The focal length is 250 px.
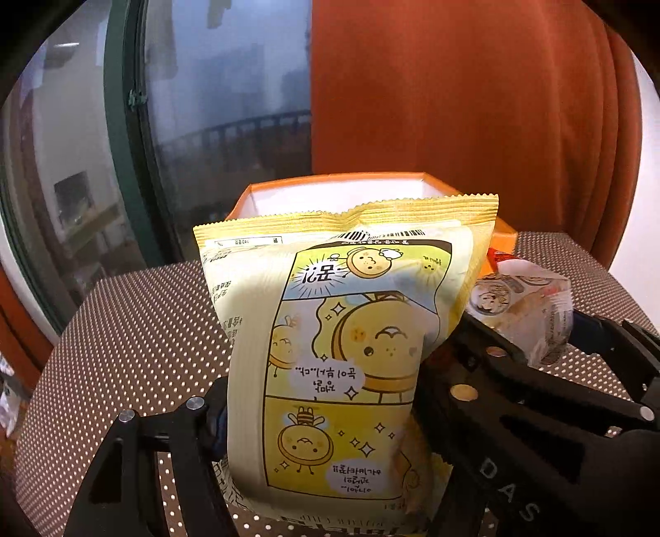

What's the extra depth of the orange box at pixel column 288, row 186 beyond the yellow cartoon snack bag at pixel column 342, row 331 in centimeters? 29.1
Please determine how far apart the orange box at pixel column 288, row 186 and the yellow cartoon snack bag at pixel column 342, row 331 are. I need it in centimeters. 34.3
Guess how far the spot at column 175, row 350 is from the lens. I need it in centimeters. 24.4
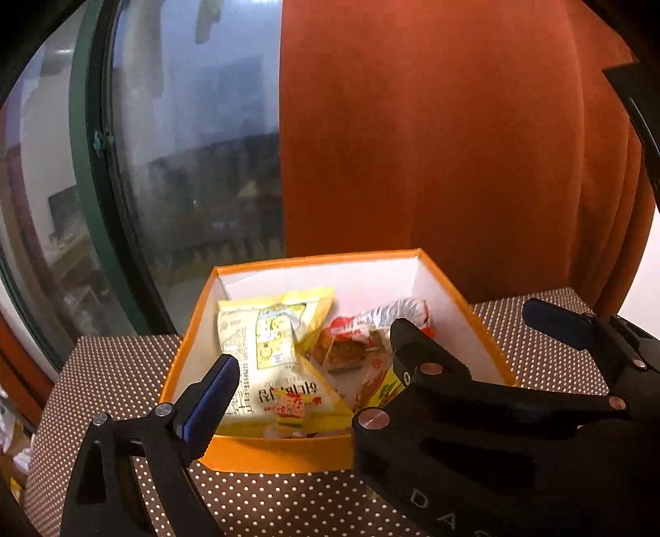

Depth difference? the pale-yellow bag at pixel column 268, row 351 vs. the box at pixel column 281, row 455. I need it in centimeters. 6.7
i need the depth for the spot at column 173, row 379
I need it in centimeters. 17.3
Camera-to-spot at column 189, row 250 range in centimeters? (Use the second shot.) 49.7
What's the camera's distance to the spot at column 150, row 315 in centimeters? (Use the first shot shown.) 29.4
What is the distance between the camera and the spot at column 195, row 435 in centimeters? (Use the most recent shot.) 6.8
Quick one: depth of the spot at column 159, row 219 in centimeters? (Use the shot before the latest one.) 48.4
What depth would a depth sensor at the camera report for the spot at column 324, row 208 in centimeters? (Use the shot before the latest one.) 39.0
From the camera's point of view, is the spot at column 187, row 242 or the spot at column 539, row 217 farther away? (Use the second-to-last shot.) spot at column 187, row 242
